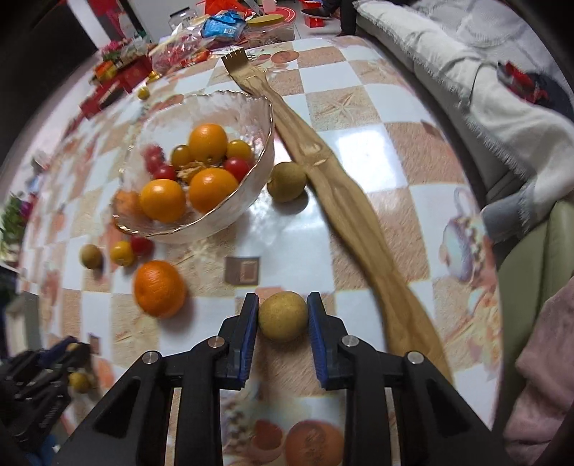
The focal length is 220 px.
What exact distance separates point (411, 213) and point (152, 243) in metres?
0.197

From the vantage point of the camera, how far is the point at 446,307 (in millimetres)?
105

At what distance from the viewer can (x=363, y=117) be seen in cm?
16.2

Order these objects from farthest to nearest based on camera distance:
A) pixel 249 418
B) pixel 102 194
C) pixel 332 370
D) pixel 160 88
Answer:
pixel 160 88
pixel 102 194
pixel 249 418
pixel 332 370

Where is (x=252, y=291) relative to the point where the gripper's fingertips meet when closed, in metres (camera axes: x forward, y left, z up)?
(0.008, 0.019, 0.006)

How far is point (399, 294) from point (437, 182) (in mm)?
91

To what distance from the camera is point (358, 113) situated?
0.541 ft

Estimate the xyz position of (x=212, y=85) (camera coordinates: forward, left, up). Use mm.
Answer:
(227, 92, 211)

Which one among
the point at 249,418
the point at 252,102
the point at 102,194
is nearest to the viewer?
the point at 249,418

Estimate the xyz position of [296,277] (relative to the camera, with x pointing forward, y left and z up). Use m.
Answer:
(0.136, -0.009, -0.021)

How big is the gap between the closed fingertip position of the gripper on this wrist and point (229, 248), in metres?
0.054

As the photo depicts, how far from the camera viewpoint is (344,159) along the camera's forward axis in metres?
0.154

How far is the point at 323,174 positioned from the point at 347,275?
0.069 m

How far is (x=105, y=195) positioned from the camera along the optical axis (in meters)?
0.195

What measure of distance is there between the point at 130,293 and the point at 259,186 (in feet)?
0.452

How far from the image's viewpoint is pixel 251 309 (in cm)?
10.1

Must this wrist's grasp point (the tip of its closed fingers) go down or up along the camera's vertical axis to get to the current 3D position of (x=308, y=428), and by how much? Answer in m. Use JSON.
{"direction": "down", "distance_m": 0.079}

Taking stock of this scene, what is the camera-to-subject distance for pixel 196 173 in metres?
0.143

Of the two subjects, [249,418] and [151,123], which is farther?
[151,123]

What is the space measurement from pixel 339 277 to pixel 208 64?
0.380 meters

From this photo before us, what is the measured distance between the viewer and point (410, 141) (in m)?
0.144

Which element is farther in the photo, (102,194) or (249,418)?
(102,194)

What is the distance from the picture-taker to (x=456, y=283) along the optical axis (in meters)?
0.107

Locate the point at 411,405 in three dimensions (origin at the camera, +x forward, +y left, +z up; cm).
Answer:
(4.5, -4.0, -4.9)

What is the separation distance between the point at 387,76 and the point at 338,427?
0.327 m

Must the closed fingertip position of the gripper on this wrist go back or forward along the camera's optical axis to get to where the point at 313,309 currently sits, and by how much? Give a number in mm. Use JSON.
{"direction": "back", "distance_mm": 29}

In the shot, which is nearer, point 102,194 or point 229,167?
point 229,167
